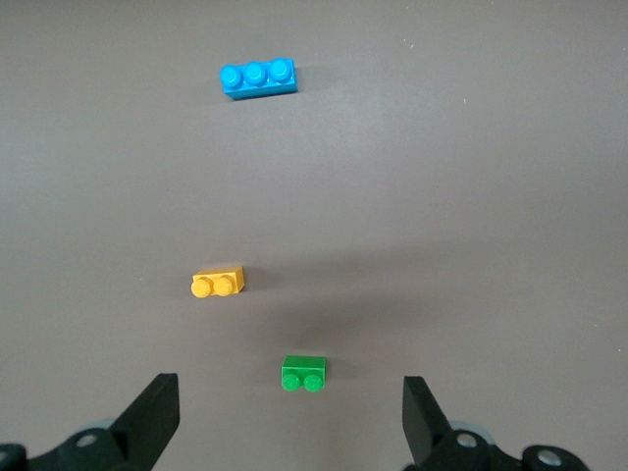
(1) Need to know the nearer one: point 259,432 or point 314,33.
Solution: That would be point 314,33.
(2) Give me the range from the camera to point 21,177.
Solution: Approximately 0.563 m.
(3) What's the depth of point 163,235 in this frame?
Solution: The depth is 0.567 m.
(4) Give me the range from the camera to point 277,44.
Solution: Close to 0.516 m.
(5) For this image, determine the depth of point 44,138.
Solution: I'd estimate 0.552 m.
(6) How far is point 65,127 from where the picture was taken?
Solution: It's roughly 0.548 m from the lens.
